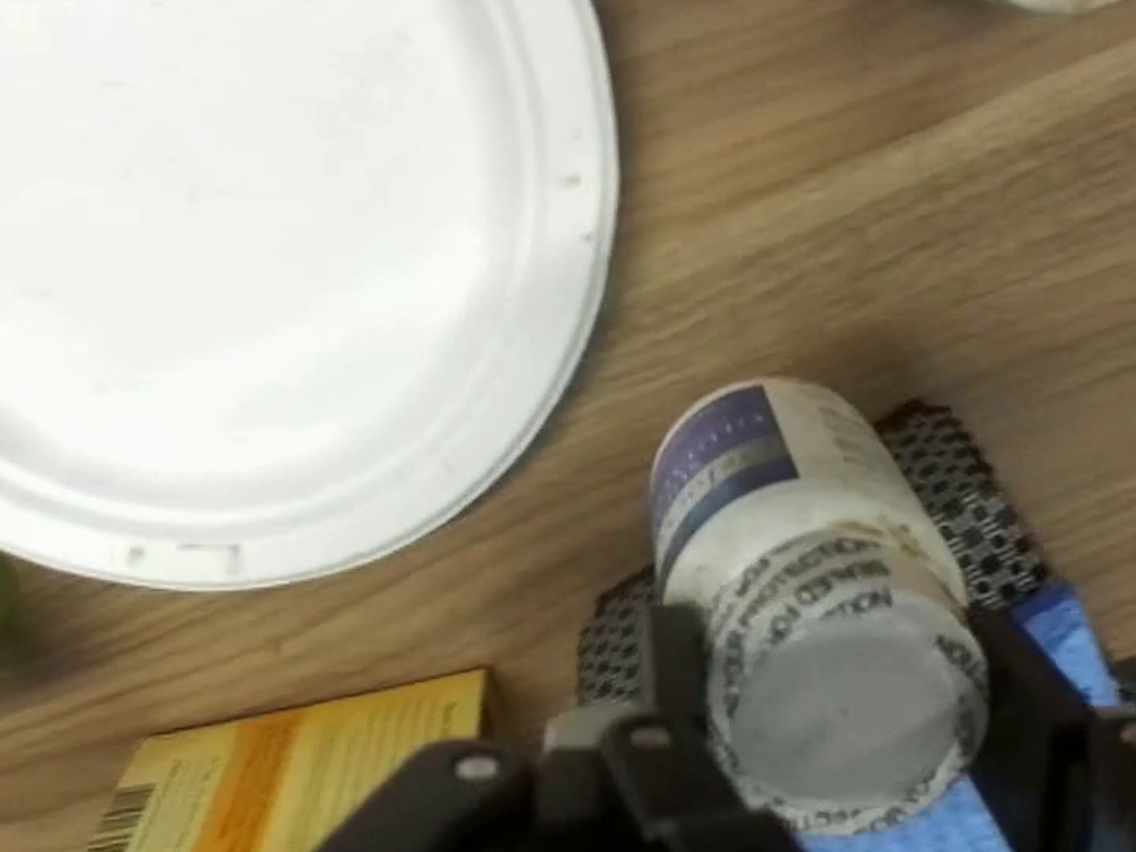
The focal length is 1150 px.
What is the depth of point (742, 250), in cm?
28.8
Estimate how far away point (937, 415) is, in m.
0.29
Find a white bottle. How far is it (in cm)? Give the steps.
Pixel: (783, 486)
Edge pixels: (707, 643), (954, 554)
Size in pixels = √((954 − 707)² + (643 − 554)²) = 263 px
Actual size ≈ 3.8 cm
Depth = focal length × actual size ÷ size in pixels = 1150 × 3.8 ÷ 263 = 16.6 cm
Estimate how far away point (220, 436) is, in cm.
30.4
